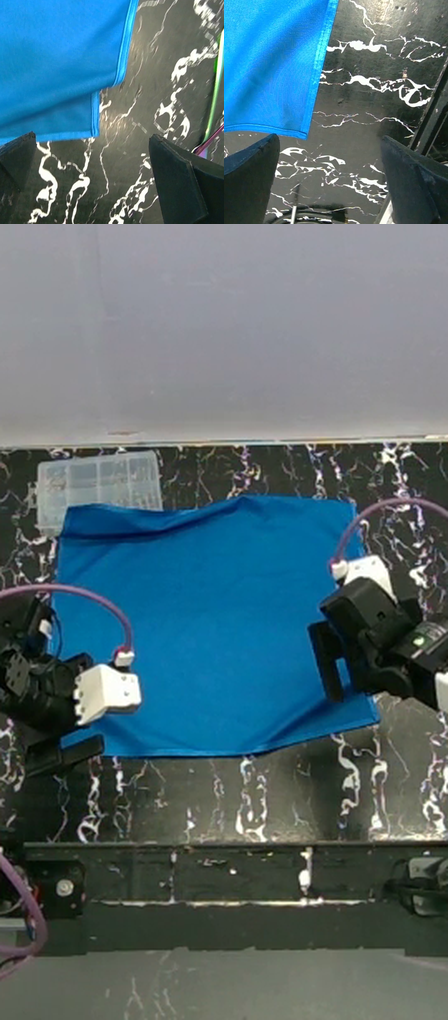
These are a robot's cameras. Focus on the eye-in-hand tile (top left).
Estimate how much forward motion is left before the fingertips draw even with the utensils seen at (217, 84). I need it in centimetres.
10.5 cm

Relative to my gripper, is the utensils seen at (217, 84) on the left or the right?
right

